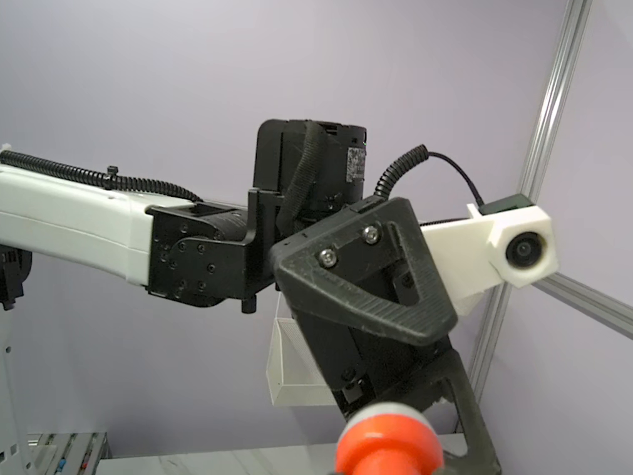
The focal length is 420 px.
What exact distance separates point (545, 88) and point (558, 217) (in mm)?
246

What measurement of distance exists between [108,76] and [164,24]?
10.5cm

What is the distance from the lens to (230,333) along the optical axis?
0.787 meters

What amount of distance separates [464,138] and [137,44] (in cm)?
55.3

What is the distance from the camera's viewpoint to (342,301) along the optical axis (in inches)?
6.08

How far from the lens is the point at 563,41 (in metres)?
0.764

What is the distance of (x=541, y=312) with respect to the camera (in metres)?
0.767

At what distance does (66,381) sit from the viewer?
75.7 cm

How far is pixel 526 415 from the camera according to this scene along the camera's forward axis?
30.29 inches

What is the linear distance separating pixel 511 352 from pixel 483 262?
28.53 inches

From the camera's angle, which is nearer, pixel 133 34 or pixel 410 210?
pixel 410 210

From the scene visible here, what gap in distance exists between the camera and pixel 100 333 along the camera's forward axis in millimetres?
748

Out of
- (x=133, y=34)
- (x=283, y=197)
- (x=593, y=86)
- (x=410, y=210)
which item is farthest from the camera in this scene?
(x=593, y=86)

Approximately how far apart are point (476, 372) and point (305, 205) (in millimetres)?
804

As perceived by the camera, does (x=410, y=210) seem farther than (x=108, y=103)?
No

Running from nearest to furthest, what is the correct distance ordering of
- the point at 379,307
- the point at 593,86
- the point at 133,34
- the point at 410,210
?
1. the point at 379,307
2. the point at 410,210
3. the point at 133,34
4. the point at 593,86

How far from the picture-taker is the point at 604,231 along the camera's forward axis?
2.123 ft

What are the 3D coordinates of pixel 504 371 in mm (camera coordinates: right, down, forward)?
(409, 269, 846)

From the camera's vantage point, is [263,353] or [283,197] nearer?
[283,197]

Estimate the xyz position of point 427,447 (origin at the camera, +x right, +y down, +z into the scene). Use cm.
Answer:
(2.5, 4.3, 8.9)

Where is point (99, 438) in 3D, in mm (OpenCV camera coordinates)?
(-359, 320, 774)

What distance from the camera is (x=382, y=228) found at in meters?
0.182

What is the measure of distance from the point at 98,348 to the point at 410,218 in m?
0.716
